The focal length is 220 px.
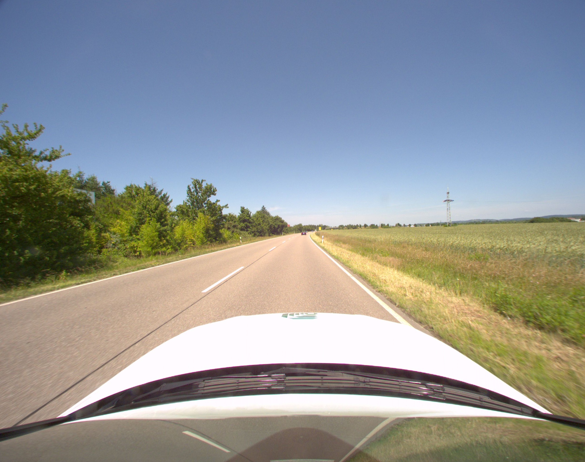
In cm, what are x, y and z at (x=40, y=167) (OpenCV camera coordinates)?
(-981, -235, 840)

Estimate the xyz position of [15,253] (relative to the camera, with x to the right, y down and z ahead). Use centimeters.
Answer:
(-1036, 86, 806)

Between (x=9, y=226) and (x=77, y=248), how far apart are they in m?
2.49

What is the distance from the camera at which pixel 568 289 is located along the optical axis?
4542mm

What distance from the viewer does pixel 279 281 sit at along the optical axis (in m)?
6.55

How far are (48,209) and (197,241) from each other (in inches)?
524

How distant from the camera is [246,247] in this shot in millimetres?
20685

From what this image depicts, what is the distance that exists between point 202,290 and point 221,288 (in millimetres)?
462

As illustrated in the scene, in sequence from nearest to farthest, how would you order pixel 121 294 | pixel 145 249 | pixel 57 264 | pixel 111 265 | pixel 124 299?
pixel 124 299 → pixel 121 294 → pixel 57 264 → pixel 111 265 → pixel 145 249

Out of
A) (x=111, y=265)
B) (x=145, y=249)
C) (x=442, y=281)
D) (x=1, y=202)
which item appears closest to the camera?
(x=442, y=281)

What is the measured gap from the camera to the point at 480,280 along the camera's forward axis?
19.4 feet

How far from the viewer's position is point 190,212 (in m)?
27.6

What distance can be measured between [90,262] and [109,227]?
693cm

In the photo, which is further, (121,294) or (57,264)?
(57,264)

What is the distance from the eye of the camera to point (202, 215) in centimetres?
2482

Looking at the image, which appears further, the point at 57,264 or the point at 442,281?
the point at 57,264

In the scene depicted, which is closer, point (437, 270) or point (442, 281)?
point (442, 281)

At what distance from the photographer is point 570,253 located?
6426 millimetres

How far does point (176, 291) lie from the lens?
5709 mm

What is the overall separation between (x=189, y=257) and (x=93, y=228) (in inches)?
457

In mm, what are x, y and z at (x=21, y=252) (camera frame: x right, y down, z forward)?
(-10071, 846, 8019)

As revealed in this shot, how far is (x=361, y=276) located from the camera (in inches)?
280

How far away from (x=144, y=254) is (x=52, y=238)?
6.59 metres
